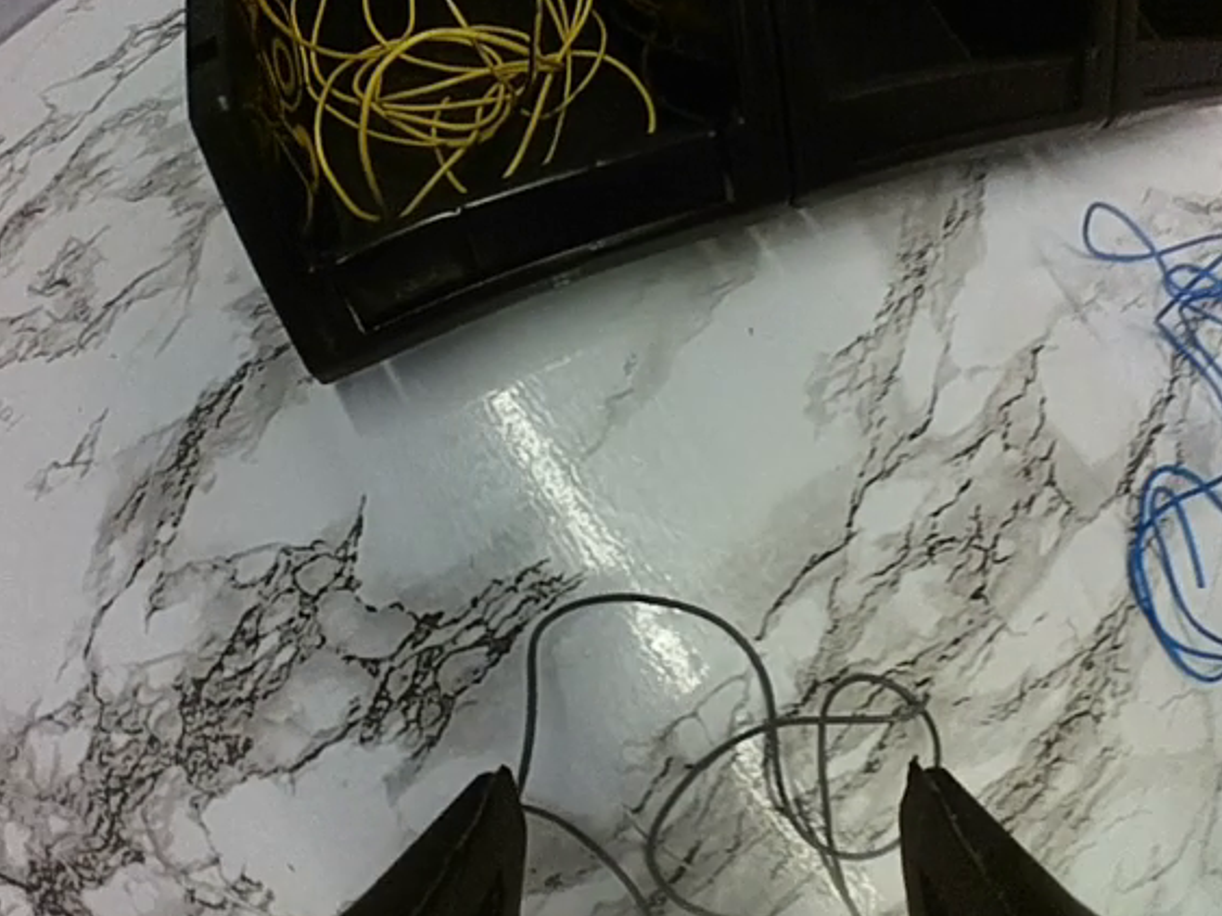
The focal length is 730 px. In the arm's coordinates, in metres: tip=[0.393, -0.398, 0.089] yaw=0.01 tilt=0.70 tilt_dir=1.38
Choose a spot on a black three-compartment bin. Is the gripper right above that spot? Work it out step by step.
Black three-compartment bin: pixel (838, 35)
Going straight down, the gripper lands at: (661, 727)
Gap right in the image ≈ 0.059 m
Gap up in the image ≈ 0.212 m
Image right, in the arm's axes = (cos(yaw), sin(yaw)) = (cos(0.01), sin(0.01)) = (1.000, 0.010)
Image up, in the arm's axes = (-sin(yaw), cos(yaw)) = (-0.010, 1.000)
Move = gap right × image right + gap up × image up = 0.059 × (1.000, 0.010) + 0.212 × (-0.010, 1.000) = (0.057, 0.213) m
Goal = tip + move = (0.393, -0.398) + (0.057, 0.213) = (0.450, -0.185) m
Distance to move = √(0.057² + 0.213²) = 0.220 m
Lined up (within 0.02 m)? 0.220 ≥ 0.02, so no
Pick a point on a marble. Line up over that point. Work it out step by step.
Marble: pixel (862, 424)
Going straight down, the gripper lands at: (661, 727)
Gap right in the image ≈ 0.054 m
Gap up in the image ≈ 0.077 m
Image right, in the arm's axes = (cos(yaw), sin(yaw)) = (cos(0.01), sin(0.01)) = (1.000, 0.010)
Image up, in the arm's axes = (-sin(yaw), cos(yaw)) = (-0.010, 1.000)
Move = gap right × image right + gap up × image up = 0.054 × (1.000, 0.010) + 0.077 × (-0.010, 1.000) = (0.053, 0.078) m
Goal = tip + move = (0.393, -0.398) + (0.053, 0.078) = (0.446, -0.320) m
Distance to move = √(0.053² + 0.078²) = 0.094 m
Lined up before the move (within 0.02 m)? 0.094 ≥ 0.02, so no
